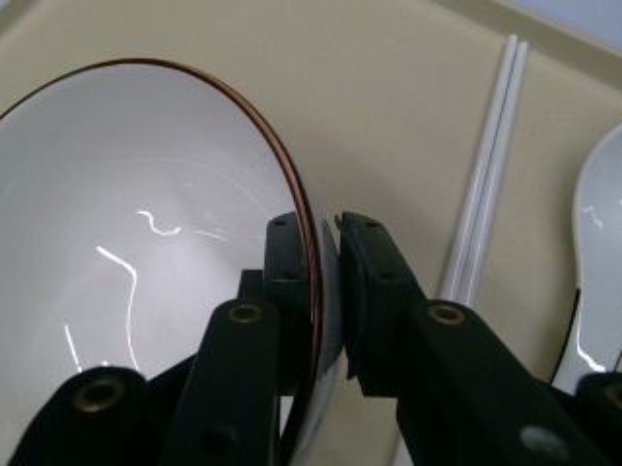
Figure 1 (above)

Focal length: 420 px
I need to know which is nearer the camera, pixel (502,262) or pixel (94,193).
The nearer one is pixel (94,193).
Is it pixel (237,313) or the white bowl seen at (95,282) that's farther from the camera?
Looks like the white bowl seen at (95,282).
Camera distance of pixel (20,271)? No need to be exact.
I'd say 0.18 m.
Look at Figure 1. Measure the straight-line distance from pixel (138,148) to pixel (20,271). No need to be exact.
Around 0.08 m.
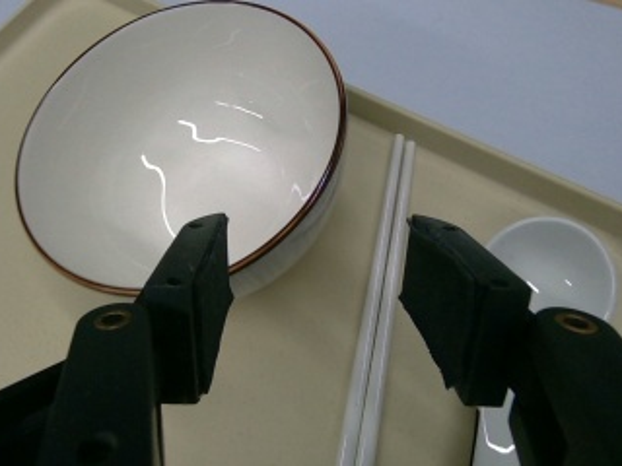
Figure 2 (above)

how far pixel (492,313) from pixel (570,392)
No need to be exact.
About 0.02 m, straight-line.
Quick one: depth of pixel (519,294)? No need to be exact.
About 0.08 m.
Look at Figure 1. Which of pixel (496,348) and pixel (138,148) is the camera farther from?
Pixel (138,148) is deeper.
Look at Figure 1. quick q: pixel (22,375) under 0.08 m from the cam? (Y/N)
N.
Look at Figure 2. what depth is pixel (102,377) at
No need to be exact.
About 0.06 m from the camera.
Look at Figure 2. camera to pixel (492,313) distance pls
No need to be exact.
The camera is 0.08 m from pixel (492,313).
